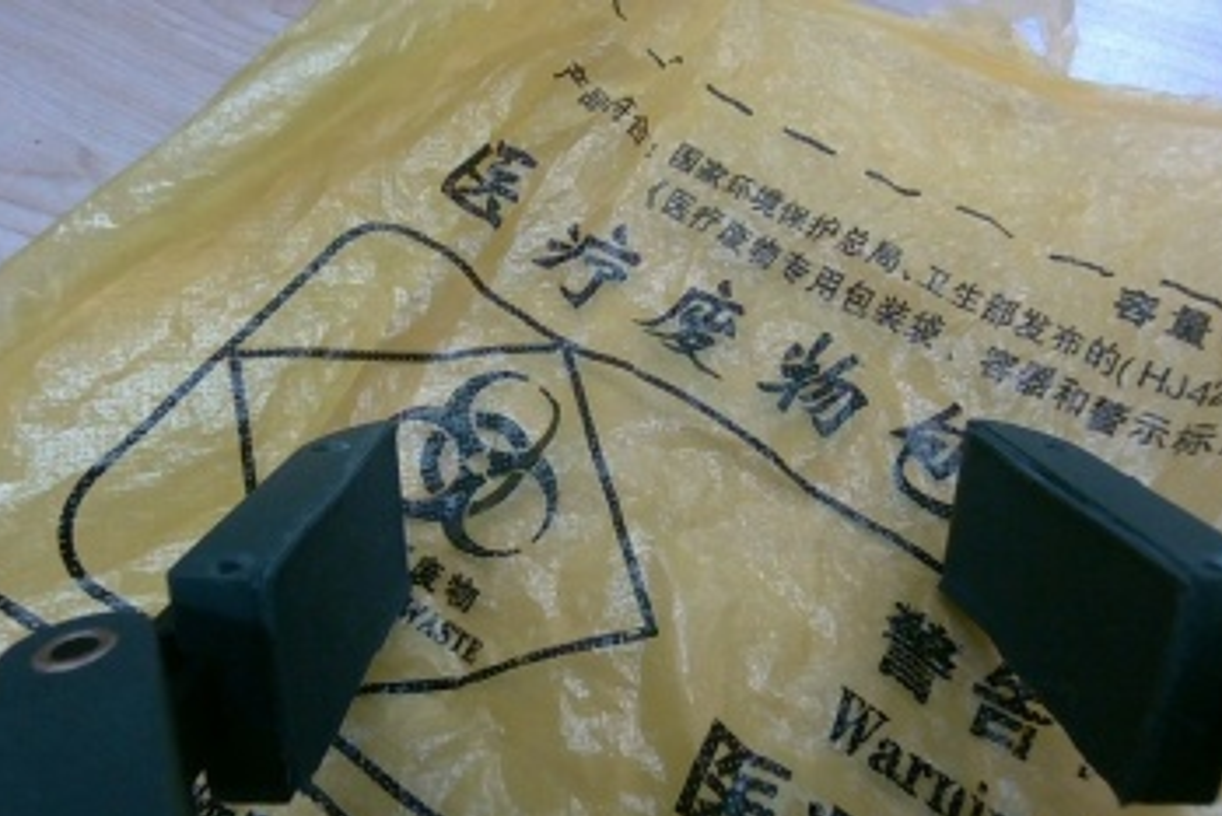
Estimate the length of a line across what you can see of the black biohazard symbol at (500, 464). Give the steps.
Physical size ≈ 1.9 cm
Endpoints: (418, 464), (547, 464)
Size in the image = 547 − 418 = 129 px
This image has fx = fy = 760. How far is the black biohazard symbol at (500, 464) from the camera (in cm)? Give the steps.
Distance = focal length × physical size / size in the image = 760 × 1.9 / 129 = 11.2 cm
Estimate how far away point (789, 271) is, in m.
0.127
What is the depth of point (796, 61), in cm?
15.2
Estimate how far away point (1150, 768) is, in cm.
6.4
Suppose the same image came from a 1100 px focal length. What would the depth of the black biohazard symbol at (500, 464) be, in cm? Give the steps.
Distance = focal length × physical size / size in the image = 1100 × 1.9 / 129 = 16.2 cm
